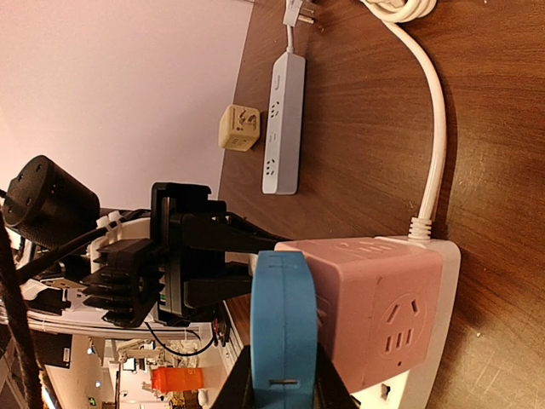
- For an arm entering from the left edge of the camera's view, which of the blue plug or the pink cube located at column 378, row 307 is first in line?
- The blue plug.
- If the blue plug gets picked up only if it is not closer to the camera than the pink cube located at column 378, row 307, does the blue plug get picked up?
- No.
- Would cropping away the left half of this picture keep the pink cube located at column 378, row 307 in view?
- Yes.
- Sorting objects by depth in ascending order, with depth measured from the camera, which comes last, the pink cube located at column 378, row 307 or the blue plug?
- The pink cube.
